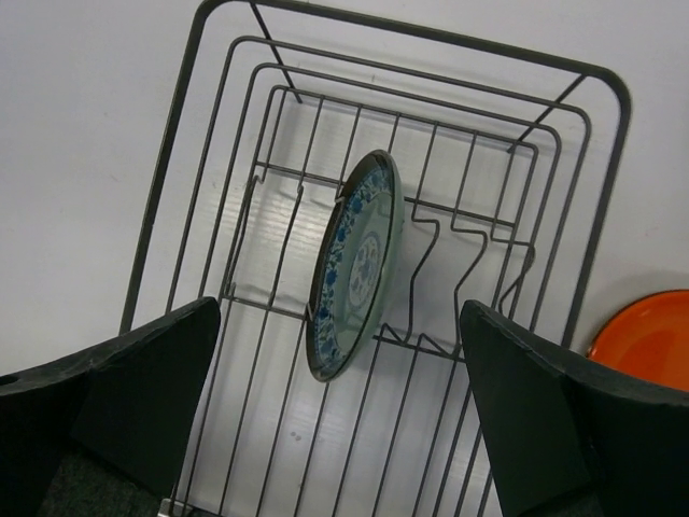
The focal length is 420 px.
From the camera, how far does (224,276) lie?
0.348m

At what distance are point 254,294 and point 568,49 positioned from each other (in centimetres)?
31.9

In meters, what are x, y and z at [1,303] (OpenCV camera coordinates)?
(-0.306, 0.042, 0.363)

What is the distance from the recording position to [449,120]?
1.108 ft

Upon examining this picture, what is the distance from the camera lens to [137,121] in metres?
0.358

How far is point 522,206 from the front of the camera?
0.328 metres

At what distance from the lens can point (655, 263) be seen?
1.051 feet

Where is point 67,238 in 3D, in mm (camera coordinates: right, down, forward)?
(-247, -14, 360)

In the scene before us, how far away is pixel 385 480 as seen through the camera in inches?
13.05

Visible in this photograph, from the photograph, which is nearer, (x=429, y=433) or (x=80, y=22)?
(x=429, y=433)

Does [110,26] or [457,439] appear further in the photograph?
[110,26]

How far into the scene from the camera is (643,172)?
0.324 metres

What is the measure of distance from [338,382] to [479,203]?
181 millimetres

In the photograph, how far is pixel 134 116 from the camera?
14.12 inches

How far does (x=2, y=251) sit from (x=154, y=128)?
0.172 metres

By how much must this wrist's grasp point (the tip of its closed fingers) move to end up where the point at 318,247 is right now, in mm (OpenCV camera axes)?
(-23, -26, 194)

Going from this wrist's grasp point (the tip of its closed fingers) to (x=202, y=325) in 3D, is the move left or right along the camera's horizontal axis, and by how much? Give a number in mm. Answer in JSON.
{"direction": "left", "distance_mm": 43}

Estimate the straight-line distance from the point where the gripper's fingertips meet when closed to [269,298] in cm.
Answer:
20.4

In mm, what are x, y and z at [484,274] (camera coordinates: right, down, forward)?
(102, 15, 331)

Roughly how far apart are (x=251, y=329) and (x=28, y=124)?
0.268 m

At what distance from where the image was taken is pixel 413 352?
1.093 feet

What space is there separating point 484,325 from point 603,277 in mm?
254

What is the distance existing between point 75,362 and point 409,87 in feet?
1.037

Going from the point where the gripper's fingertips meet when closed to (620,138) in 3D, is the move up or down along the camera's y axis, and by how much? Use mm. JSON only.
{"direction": "up", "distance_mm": 82}

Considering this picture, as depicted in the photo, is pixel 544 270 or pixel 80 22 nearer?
pixel 544 270
